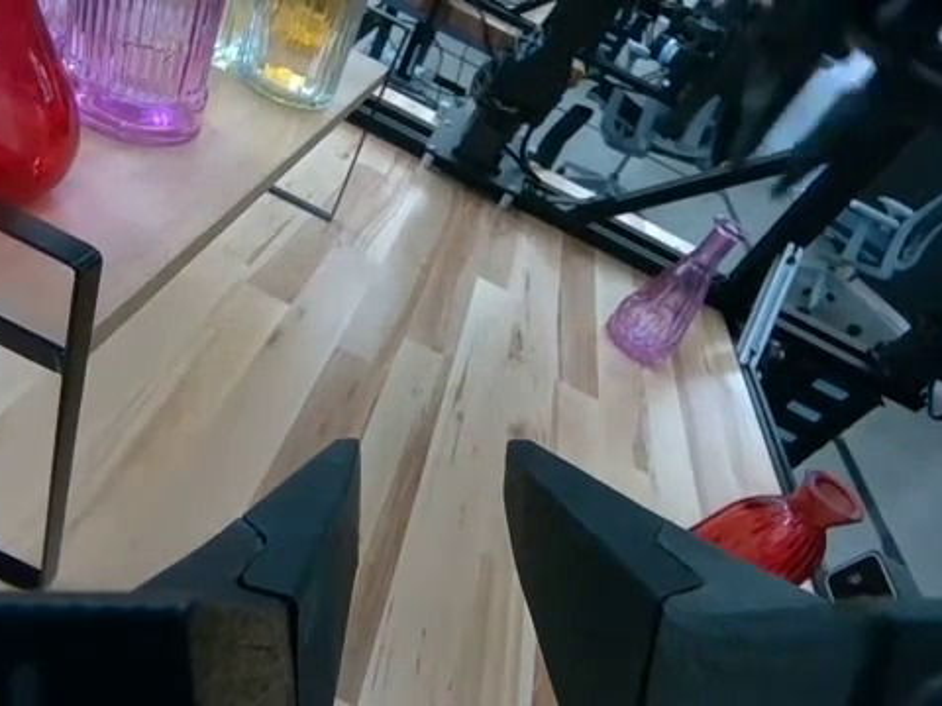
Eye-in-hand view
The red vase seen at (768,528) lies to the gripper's right.
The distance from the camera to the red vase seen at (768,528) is 391 mm.
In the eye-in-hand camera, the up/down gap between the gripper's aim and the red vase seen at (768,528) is 177 mm down.
